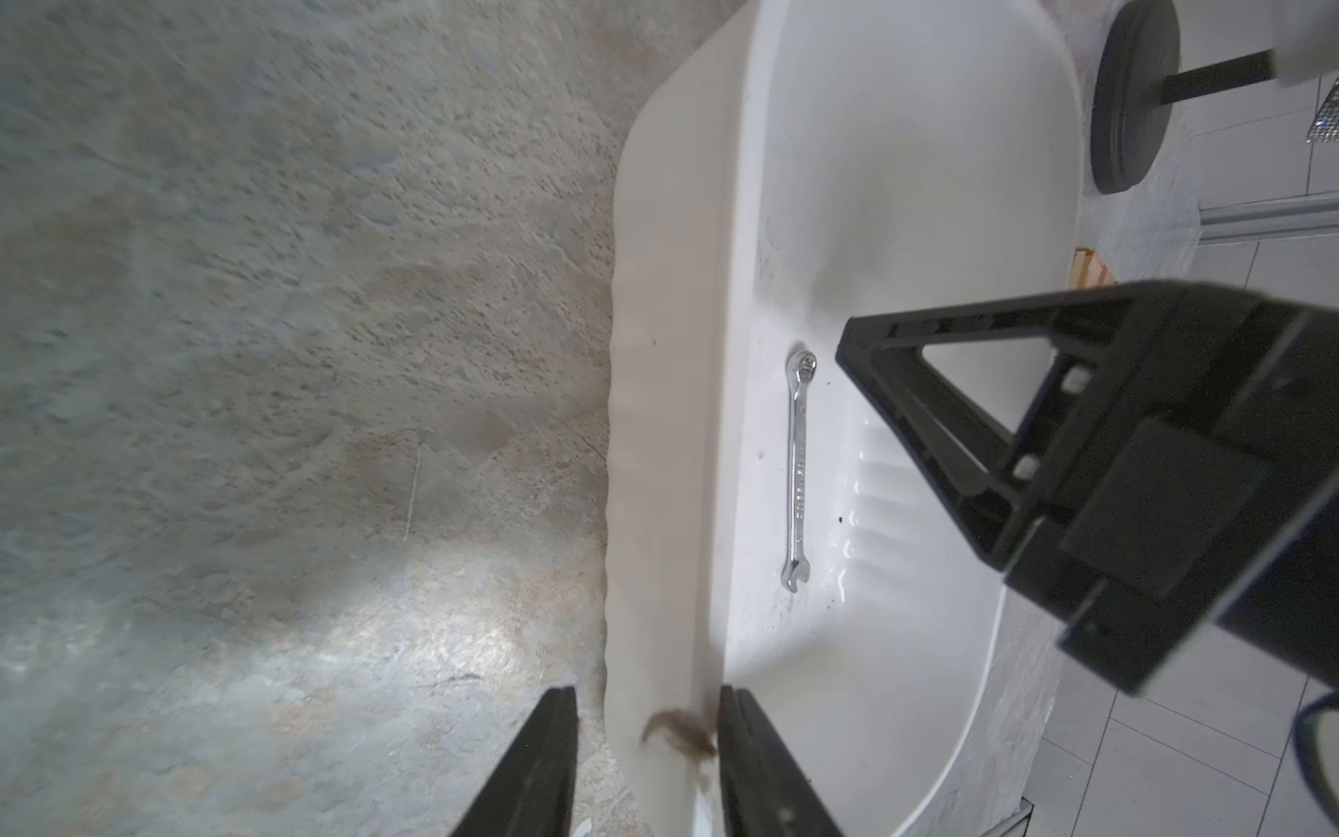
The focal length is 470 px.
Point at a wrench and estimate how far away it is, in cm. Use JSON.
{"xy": [798, 470], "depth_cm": 18.2}
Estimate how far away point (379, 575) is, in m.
0.115
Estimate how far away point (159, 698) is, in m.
0.096
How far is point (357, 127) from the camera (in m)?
0.098
